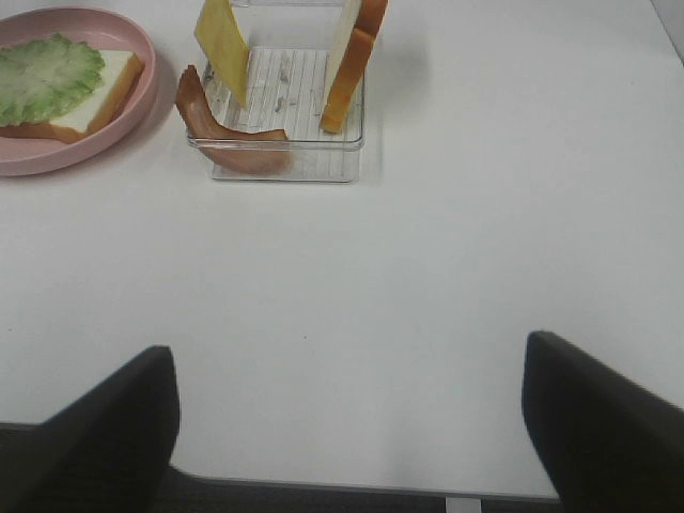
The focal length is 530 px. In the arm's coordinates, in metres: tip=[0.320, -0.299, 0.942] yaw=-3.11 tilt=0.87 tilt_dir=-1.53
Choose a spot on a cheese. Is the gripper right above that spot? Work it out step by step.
Cheese: pixel (222, 44)
Going straight down, the gripper lands at: (338, 472)
Error right in the image ≈ -0.097 m
Error up in the image ≈ 0.338 m
Image right, in the arm's axes = (cos(yaw), sin(yaw)) = (cos(-3.11), sin(-3.11)) = (-1.000, -0.032)
Image up, in the arm's axes = (-sin(yaw), cos(yaw)) = (0.032, -1.000)
Move = error right × image right + error up × image up = -0.097 × (-1.000, -0.032) + 0.338 × (0.032, -1.000) = (0.108, -0.335) m
New position = tip + move = (0.320, -0.299) + (0.108, -0.335) = (0.428, -0.634) m
Length of the move = √(0.108² + (-0.335)²) = 0.352 m
Lined up (within 0.02 m)? 0.352 ≥ 0.02, so no
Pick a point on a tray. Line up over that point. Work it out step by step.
Tray: pixel (284, 173)
Going straight down, the gripper lands at: (338, 472)
Error right in the image ≈ -0.041 m
Error up in the image ≈ 0.220 m
Image right, in the arm's axes = (cos(yaw), sin(yaw)) = (cos(-3.11), sin(-3.11)) = (-1.000, -0.032)
Image up, in the arm's axes = (-sin(yaw), cos(yaw)) = (0.032, -1.000)
Move = error right × image right + error up × image up = -0.041 × (-1.000, -0.032) + 0.220 × (0.032, -1.000) = (0.048, -0.219) m
New position = tip + move = (0.320, -0.299) + (0.048, -0.219) = (0.368, -0.518) m
Length of the move = √(0.048² + (-0.219)²) = 0.224 m
Lined up to begin with (within 0.02 m)? 0.224 ≥ 0.02, so no
